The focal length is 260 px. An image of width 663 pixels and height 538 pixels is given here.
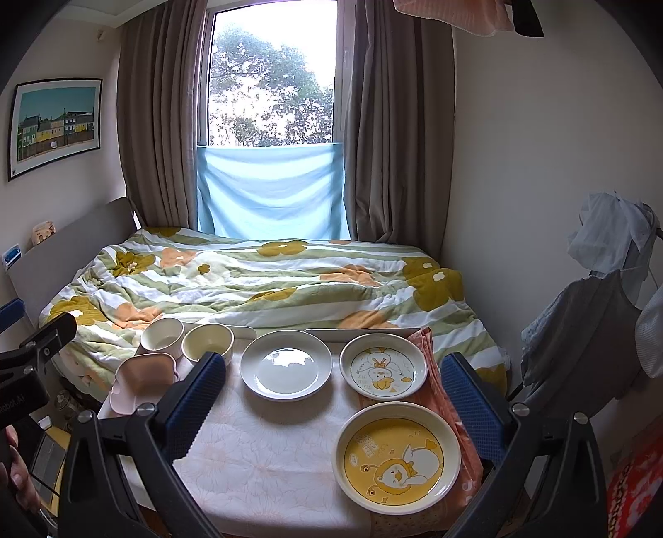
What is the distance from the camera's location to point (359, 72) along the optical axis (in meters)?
1.11

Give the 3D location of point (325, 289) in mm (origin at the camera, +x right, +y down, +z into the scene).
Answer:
(-26, 33, 922)

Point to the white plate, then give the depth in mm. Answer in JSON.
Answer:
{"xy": [286, 365], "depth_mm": 496}

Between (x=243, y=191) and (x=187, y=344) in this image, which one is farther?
(x=243, y=191)

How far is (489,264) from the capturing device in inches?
41.02

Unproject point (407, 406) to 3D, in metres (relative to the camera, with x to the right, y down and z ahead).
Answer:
(0.127, 0.212, 0.377)

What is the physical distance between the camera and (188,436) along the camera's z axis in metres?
0.07

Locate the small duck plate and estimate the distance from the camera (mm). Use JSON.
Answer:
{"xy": [383, 366], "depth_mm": 501}

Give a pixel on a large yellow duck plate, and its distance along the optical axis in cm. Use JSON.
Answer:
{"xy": [398, 456], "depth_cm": 32.1}

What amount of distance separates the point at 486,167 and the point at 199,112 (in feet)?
5.78

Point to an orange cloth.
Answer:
[451, 414]

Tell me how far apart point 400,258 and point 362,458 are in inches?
42.43

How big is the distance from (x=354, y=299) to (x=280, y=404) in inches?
23.34

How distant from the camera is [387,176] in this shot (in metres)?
1.36

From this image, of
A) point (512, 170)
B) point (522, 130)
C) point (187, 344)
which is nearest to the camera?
point (187, 344)

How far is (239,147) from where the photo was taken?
1.42 metres

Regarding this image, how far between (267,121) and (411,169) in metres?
0.98

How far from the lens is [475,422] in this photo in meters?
0.07

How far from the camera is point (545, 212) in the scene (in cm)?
66.2

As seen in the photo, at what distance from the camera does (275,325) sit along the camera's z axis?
2.777 feet

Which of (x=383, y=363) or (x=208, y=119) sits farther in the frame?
(x=208, y=119)
